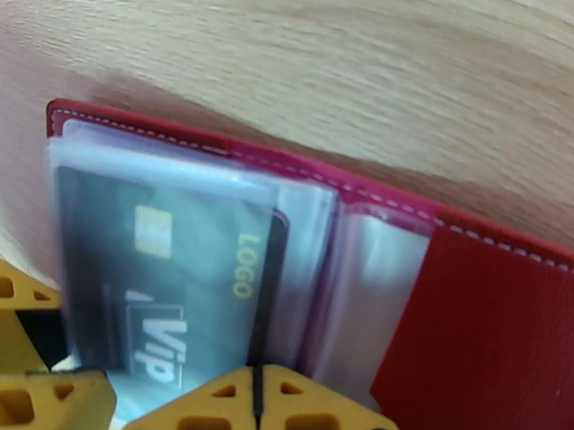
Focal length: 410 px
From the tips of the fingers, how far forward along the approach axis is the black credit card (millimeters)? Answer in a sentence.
Depth-wise, along the approach, the black credit card lies in front of the fingers by 11 millimetres.
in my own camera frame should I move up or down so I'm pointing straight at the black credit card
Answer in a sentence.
In this camera frame, the fingers aim at the black credit card once they move up.
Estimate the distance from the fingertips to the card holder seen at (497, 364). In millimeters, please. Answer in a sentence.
Right now, the card holder seen at (497, 364) is 55 millimetres from the gripper tips.
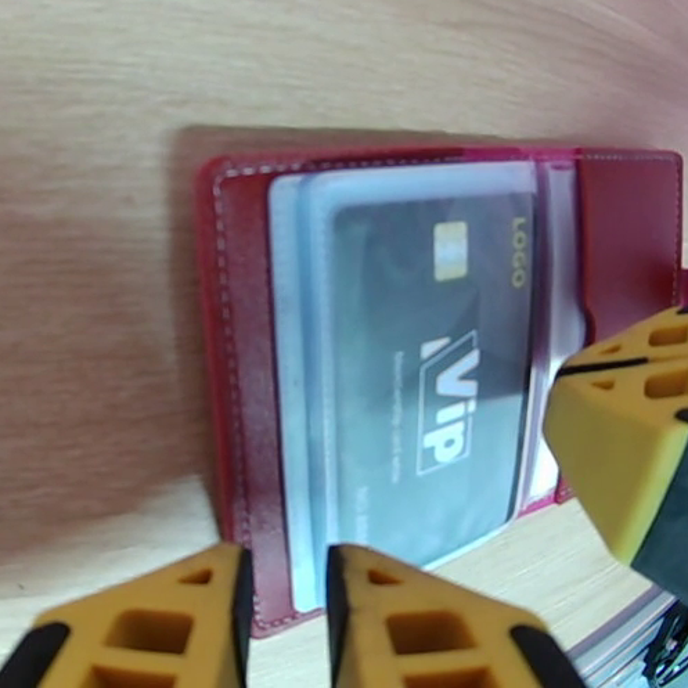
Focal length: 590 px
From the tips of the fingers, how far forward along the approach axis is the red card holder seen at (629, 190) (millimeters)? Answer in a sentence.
Depth-wise, along the approach, the red card holder lies in front of the fingers by 77 millimetres.
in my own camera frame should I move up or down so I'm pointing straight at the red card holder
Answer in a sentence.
In this camera frame, the fingers aim at the red card holder once they move up.
